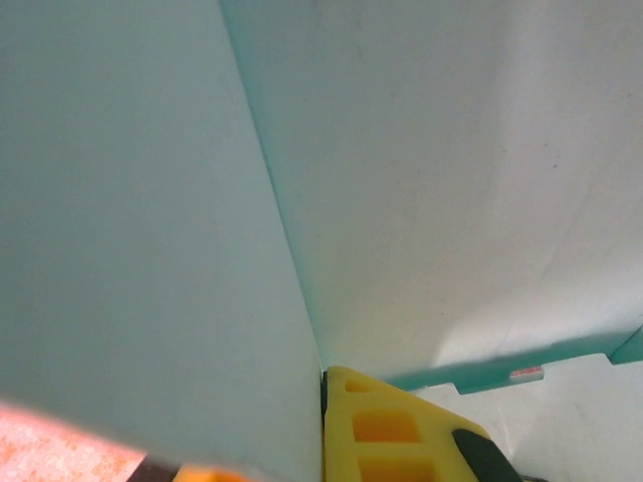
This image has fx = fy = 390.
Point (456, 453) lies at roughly 6 cm from the camera.
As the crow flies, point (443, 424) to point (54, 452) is 82 cm.
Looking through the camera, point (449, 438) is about 6 cm away.
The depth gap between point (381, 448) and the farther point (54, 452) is 59 cm.
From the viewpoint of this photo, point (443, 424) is 6 cm away.
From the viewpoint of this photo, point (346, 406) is 7 cm away.
